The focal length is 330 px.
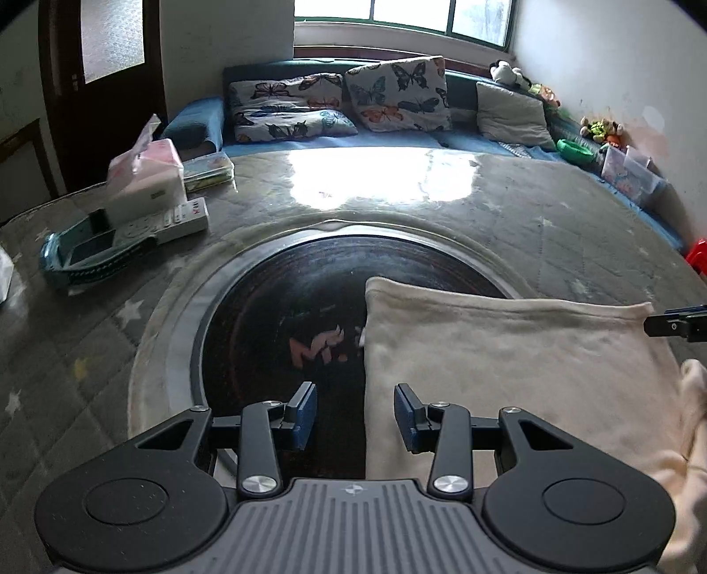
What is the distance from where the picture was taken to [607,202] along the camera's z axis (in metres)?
0.446

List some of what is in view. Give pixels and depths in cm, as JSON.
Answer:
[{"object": "cream garment", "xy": [509, 366], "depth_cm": 19.7}, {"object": "dark round inset", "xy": [287, 318], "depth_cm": 21.8}]

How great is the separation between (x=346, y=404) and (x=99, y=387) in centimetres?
16.2

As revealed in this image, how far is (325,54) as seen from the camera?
1633 millimetres

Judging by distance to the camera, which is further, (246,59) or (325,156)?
(246,59)

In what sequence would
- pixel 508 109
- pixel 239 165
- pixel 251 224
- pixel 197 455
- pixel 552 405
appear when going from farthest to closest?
pixel 508 109, pixel 239 165, pixel 251 224, pixel 552 405, pixel 197 455

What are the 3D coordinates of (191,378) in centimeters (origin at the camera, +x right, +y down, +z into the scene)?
(-10.0, 4.1, 18.0)

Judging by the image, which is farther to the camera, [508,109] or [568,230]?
[508,109]

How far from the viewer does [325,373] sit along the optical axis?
0.629ft

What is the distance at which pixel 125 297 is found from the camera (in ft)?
0.707

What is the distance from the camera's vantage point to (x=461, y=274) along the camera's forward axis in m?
0.263

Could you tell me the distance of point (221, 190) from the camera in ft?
1.097

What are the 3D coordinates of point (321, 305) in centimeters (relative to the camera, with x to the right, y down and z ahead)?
(-2.4, -0.4, 22.8)

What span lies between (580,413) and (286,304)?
0.214 m

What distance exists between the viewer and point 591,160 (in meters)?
1.588

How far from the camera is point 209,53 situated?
1.273 meters

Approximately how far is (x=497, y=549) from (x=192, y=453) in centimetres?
6.9

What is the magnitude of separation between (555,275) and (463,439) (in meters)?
0.260
